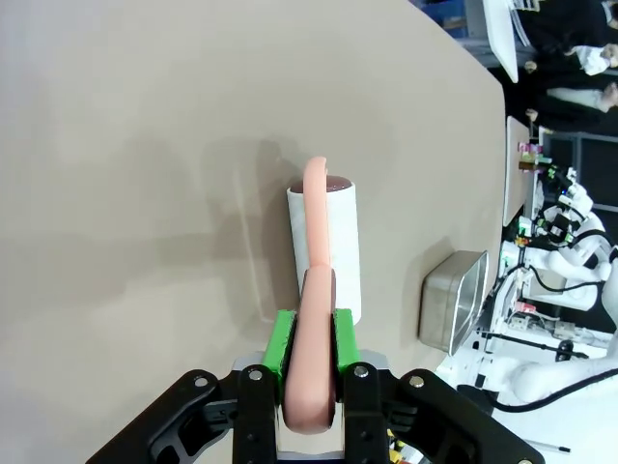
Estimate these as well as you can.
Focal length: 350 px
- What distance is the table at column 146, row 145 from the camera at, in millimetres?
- Around 161 millimetres
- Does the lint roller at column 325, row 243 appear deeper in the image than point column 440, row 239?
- Nope
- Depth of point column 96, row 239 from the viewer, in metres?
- Around 0.148 metres
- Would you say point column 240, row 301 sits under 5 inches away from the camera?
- Nope
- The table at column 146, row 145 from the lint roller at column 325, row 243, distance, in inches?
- Around 4.2 inches
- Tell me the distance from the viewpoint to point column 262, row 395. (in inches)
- Around 3.8 inches
